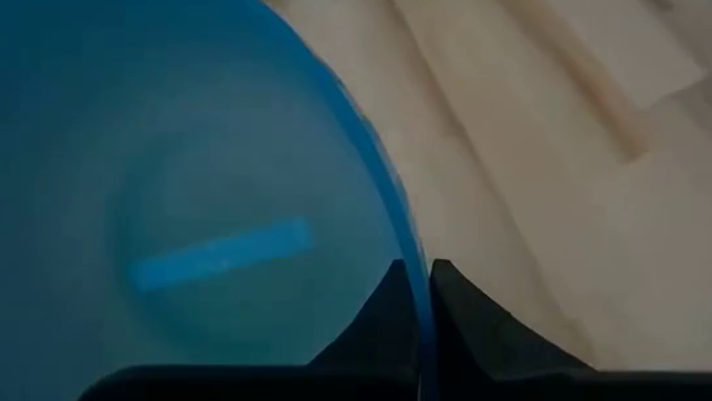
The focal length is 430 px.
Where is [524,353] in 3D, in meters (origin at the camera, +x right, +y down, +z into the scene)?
(0.024, 0.022, 0.059)

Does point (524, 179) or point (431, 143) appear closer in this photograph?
point (524, 179)

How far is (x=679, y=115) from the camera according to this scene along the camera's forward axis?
8.90 inches

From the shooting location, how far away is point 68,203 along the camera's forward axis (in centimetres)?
16.0

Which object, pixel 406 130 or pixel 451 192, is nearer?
pixel 451 192

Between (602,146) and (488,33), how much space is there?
11.7cm

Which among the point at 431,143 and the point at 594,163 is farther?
the point at 431,143

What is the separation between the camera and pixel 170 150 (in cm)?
15.5

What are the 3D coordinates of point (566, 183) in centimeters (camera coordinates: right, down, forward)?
(12.2, -1.0, 24.0)

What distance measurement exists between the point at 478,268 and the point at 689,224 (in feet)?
0.358

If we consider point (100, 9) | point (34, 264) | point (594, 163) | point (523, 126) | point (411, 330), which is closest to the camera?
point (411, 330)

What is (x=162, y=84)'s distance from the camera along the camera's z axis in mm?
145

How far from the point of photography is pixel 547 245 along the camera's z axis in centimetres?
23.3

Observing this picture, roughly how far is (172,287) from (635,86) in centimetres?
26.6

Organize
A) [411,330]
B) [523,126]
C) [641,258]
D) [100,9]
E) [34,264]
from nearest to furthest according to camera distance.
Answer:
[411,330] → [100,9] → [34,264] → [641,258] → [523,126]

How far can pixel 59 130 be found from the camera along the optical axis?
0.154 m

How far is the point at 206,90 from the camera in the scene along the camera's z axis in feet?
0.468

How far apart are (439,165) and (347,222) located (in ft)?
0.503

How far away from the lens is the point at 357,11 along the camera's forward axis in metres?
0.363

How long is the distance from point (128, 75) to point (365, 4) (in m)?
0.264

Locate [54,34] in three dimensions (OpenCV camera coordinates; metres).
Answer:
(-0.094, -0.052, 0.138)

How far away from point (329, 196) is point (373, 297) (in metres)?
0.065

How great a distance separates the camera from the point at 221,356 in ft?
0.519
